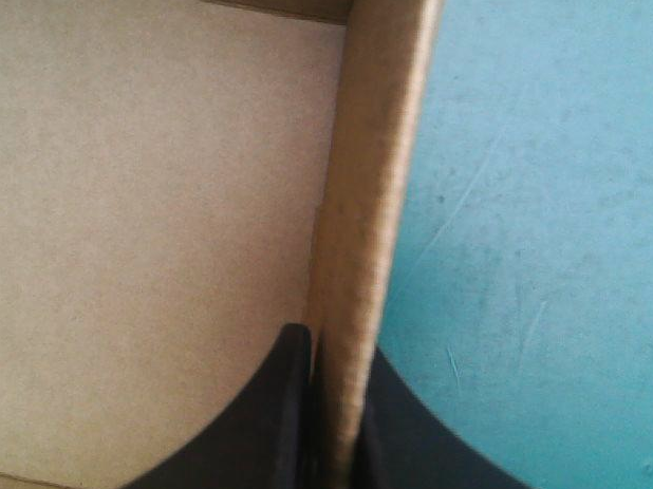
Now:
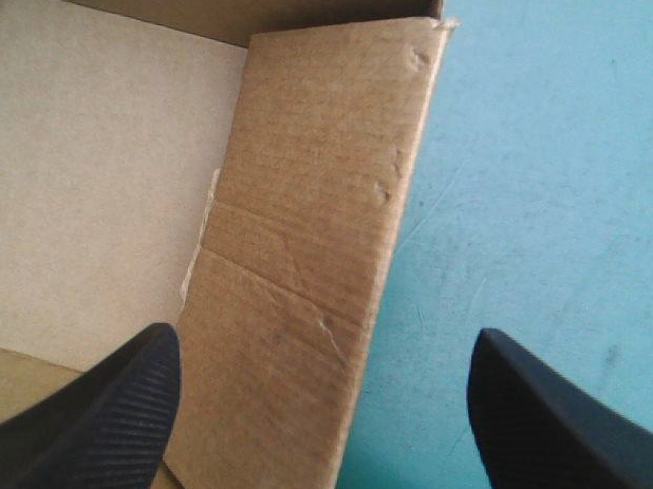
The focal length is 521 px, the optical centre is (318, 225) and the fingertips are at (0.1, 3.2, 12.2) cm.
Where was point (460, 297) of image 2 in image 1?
[508, 332]
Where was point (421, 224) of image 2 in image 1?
[442, 230]
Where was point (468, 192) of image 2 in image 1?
[511, 175]
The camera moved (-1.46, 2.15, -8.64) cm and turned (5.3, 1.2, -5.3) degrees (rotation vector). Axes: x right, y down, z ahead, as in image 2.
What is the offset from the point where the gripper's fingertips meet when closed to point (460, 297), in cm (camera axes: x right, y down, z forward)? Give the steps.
In image 1: (508, 332)
Lens distortion: small
With the camera's turn undone = (508, 332) rotated by (-5.3, -1.2, 5.3) degrees = (487, 399)
Shift in y = 399 - 297 = 102 px
Pixels from centre = 399 - 225 = 174 px
Depth = (focal length × move down - pixels from centre × move ahead) / shift = (521 × 2.15 - 174 × (-8.64)) / 102 = (1120.15 - (-1503.36)) / 102 = 2623.51 / 102 = 25.7 cm
Right of the camera = (x - centre x) × depth / focal length = (460 - 318) × 25.7 / 521 = 7.0 cm
Down from the camera = (y - centre y) × depth / focal length = (297 - 225) × 25.7 / 521 = 3.6 cm
Offset = (right, down, depth) - fingertips = (7.0, 3.6, 25.7) - (0.1, 3.2, 12.2) = (6.9, 0.4, 13.5) cm
Is that point where the fingertips would close? no
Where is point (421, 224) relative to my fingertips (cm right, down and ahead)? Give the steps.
In image 1: (442, 230)
Lens distortion: small
With the camera's turn undone = (442, 230) rotated by (-5.3, -1.2, 5.3) degrees = (428, 289)
Shift in y = 289 - 224 = 65 px
Pixels from centre = 289 - 225 = 64 px
Depth = (focal length × move down - pixels from centre × move ahead) / shift = (521 × 2.15 - 64 × (-8.64)) / 65 = (1120.15 - (-552.96)) / 65 = 1673.11 / 65 = 25.7 cm
Right of the camera = (x - centre x) × depth / focal length = (421 - 318) × 25.7 / 521 = 5.1 cm
Down from the camera = (y - centre y) × depth / focal length = (224 - 225) × 25.7 / 521 = 0.0 cm
Offset = (right, down, depth) - fingertips = (5.1, 0.0, 25.7) - (0.1, 3.2, 12.2) = (5.0, -3.2, 13.5) cm
Is that point where the fingertips would close? no
